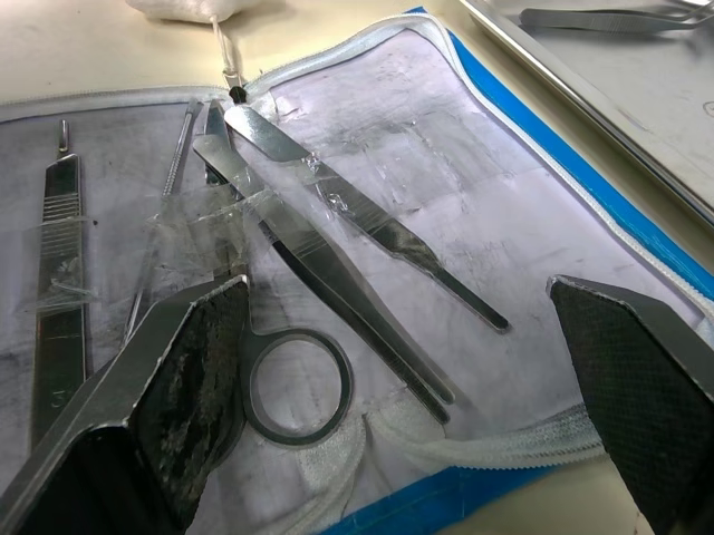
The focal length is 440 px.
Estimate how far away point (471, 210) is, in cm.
12.6
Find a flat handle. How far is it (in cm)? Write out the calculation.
Position in the image: (56, 256)
Opposite edges: (37, 299), (87, 302)
Span in the image = √((87 − 37)² + (302 − 299)²) = 50 px
Actual span ≈ 1.2 cm
Depth = focal length × actual span ÷ span in the image = 440 × 1.2 ÷ 50 = 10.6 cm
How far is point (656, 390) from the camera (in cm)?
6.6
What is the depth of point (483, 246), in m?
0.119
